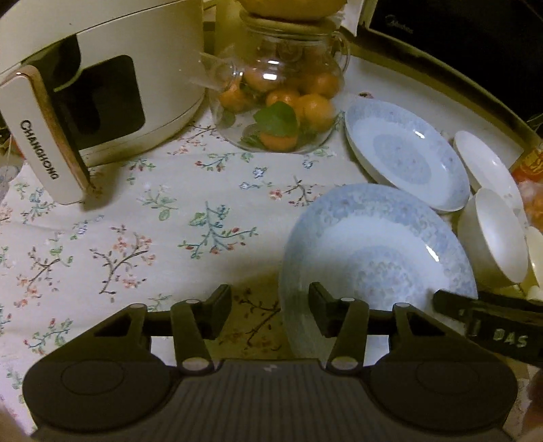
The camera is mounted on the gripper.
The plates located at (404,156) sit 27.3 centimetres from the camera.
Measured in 3D, the distance from the tabletop located at (170,211) to the point at (57,268) is 11.4 centimetres.
Measured from the camera, the tabletop located at (170,211) is 19.0 centimetres away.
Judging by eye, the point at (377,220) is 21.0 centimetres from the camera.
